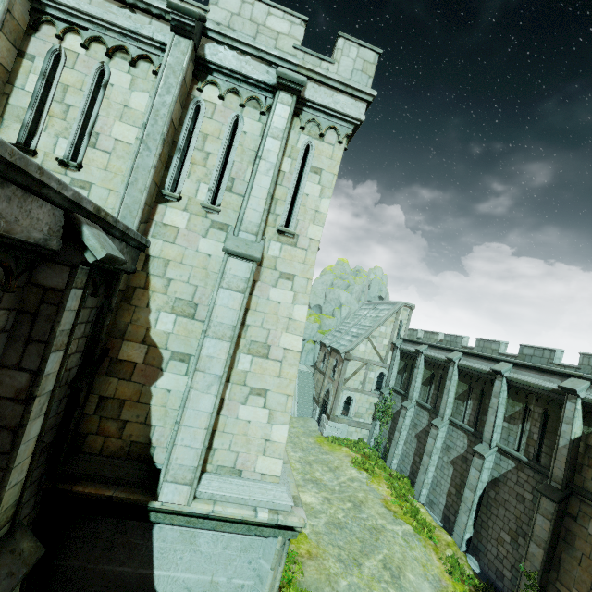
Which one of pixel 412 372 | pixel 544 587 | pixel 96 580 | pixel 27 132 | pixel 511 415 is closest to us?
pixel 96 580

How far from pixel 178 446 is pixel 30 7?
1025 cm

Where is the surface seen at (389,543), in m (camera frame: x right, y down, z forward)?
(4.43, 11.68, 13.98)

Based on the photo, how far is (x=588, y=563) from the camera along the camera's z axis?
1093cm

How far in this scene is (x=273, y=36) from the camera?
24.4 ft

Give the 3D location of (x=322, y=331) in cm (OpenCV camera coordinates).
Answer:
(371, 501, 4166)

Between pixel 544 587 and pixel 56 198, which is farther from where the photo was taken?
pixel 544 587

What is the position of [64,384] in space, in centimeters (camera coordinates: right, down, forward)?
(-435, 166, 556)

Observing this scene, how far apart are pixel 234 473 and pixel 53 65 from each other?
1028 centimetres

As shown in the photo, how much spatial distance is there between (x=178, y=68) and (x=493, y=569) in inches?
890

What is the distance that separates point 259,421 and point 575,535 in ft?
46.4

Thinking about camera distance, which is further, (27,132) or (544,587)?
(544,587)

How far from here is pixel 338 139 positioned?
311 inches

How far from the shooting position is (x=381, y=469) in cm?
2153

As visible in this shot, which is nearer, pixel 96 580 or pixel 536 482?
pixel 96 580

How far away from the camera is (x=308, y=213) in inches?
304

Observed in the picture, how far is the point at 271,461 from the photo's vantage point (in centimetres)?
700

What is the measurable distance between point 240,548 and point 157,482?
242 cm

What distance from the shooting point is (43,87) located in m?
6.72

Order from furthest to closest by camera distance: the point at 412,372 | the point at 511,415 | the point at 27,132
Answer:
1. the point at 412,372
2. the point at 511,415
3. the point at 27,132

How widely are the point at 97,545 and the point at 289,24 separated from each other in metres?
12.8

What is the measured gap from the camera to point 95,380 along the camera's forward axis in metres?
6.45

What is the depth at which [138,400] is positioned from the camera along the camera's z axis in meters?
6.58
